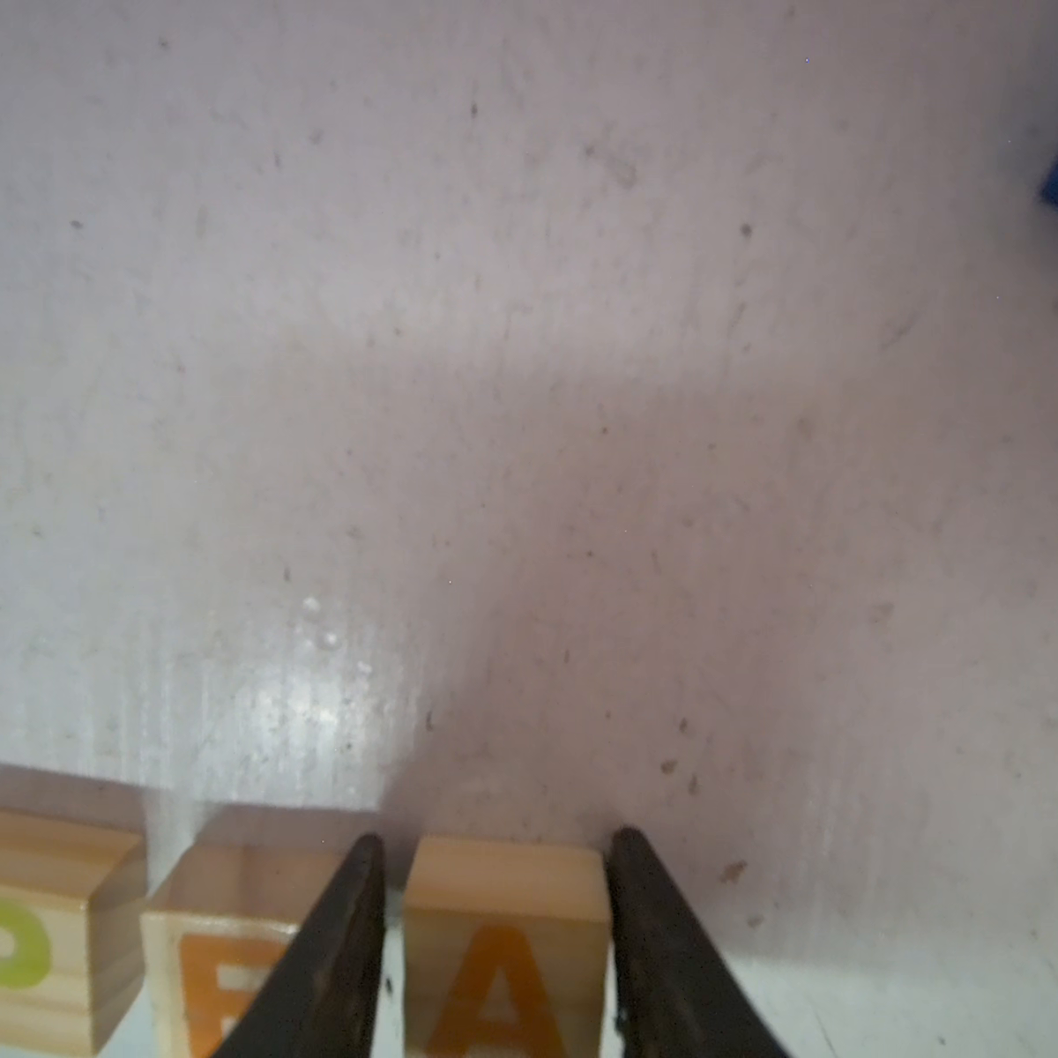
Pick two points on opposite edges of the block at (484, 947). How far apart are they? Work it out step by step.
Actual size: about 2.8 cm
Edges: (405, 947), (608, 947)
Size in the image = 608 - 405 = 203 px
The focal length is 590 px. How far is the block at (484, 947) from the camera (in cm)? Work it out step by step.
Depth = focal length * actual size / size in the image = 590 * 2.8 / 203 = 8.1 cm
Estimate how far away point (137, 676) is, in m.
0.097
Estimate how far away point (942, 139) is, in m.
0.075
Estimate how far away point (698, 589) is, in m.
0.089
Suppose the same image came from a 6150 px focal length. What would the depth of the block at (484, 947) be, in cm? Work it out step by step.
Depth = focal length * actual size / size in the image = 6150 * 2.8 / 203 = 84.8 cm
